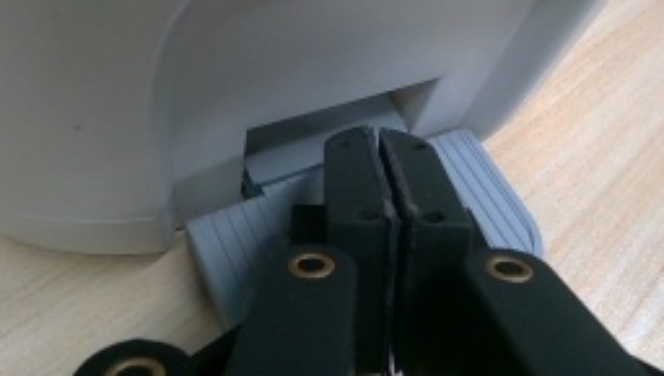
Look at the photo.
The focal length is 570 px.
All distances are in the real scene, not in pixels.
Report the point-to-point distance between the spot at pixel <281, 29> and the spot at pixel <364, 361>. Use a full sentence. Answer: Between the spot at pixel <281, 29> and the spot at pixel <364, 361>, the distance is 47 mm.
Report the point-to-point distance between the spot at pixel <94, 60> and the spot at pixel <224, 289>. Use a full sentence. Answer: Between the spot at pixel <94, 60> and the spot at pixel <224, 289>, the distance is 40 mm.
Report the point-to-point distance between the spot at pixel <271, 92> and the spot at pixel <102, 71>. Use a full sentence. Answer: Between the spot at pixel <271, 92> and the spot at pixel <102, 71>, the distance is 28 mm.
Where along the depth axis is the spot at pixel <364, 361>, counting from the camera? Use a full sentence. Answer: The camera depth at the spot at pixel <364, 361> is 81 mm.
